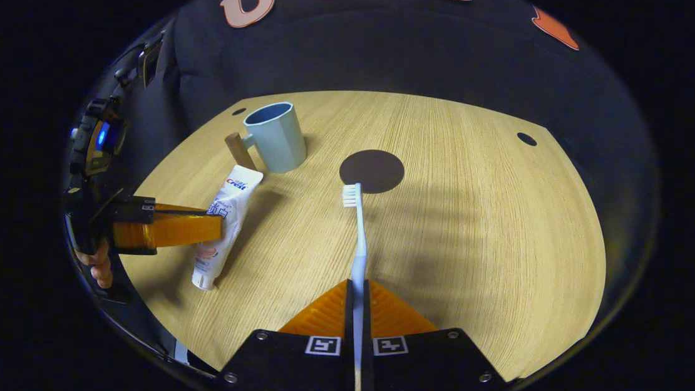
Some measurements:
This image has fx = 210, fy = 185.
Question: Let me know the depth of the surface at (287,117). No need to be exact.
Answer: 9 in

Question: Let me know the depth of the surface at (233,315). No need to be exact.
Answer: 6 in

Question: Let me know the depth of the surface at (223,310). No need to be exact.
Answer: 6 in

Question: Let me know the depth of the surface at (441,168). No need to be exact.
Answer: 9 in

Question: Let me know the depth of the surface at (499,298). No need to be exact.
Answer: 5 in

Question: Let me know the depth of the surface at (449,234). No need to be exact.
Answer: 7 in

